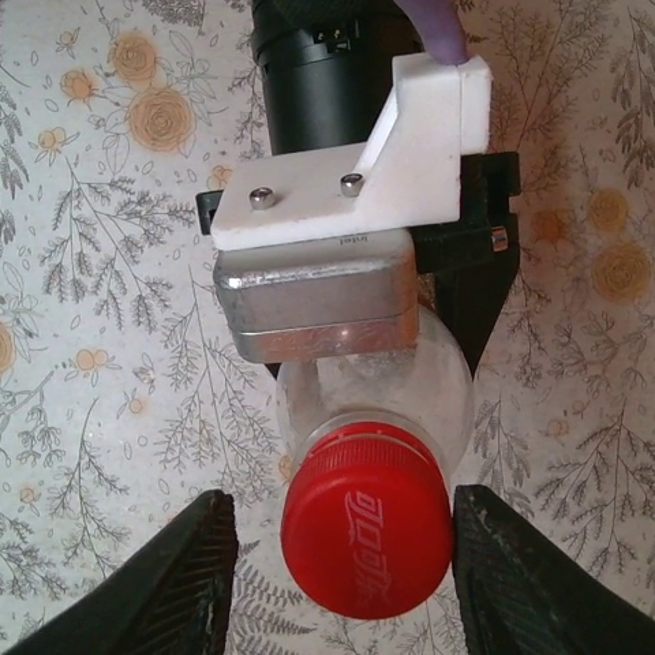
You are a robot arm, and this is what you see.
Relative to where the gripper currently aims, the red cap located at (366, 531) lies 0.4 cm to the right and 0.0 cm down.
To aim the arm at the bottle located at (375, 426), jog it 0.7 cm to the right and 0.9 cm up.
The approach-axis offset between the TCP and the bottle located at (375, 426) is 1.3 cm.
